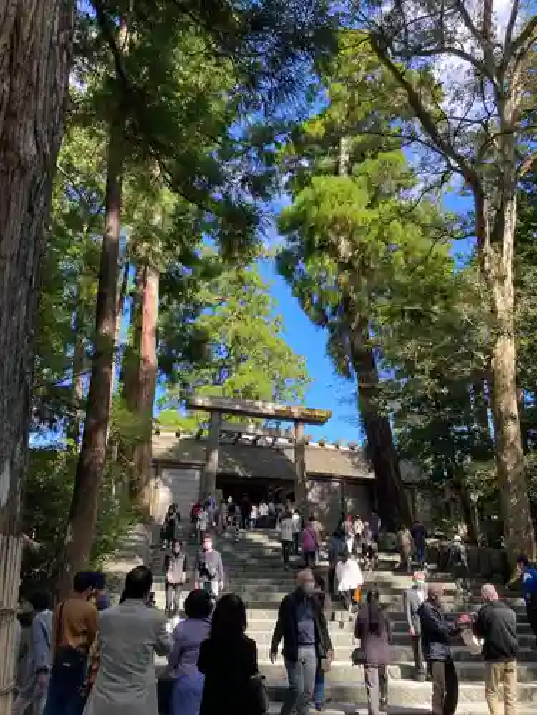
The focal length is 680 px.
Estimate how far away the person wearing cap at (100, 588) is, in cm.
499.6
